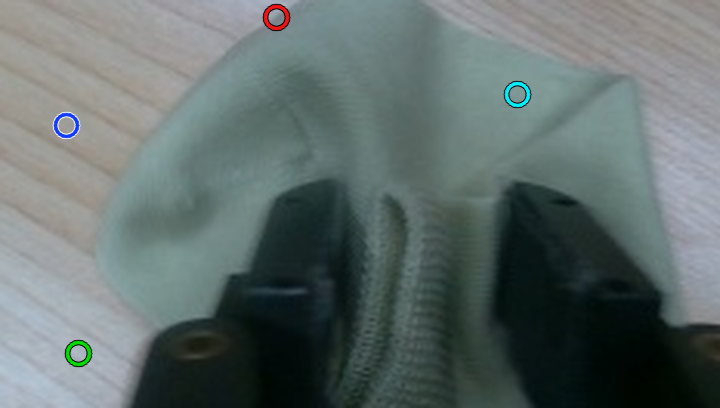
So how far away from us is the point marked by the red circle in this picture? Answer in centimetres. 12.0 cm
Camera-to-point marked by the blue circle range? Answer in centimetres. 11.6 cm
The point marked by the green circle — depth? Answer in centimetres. 11.0 cm
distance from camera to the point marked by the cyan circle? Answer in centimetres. 10.0 cm
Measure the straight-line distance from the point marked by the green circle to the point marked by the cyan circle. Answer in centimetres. 8.2 cm
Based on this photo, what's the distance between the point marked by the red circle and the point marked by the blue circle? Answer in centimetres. 4.1 cm
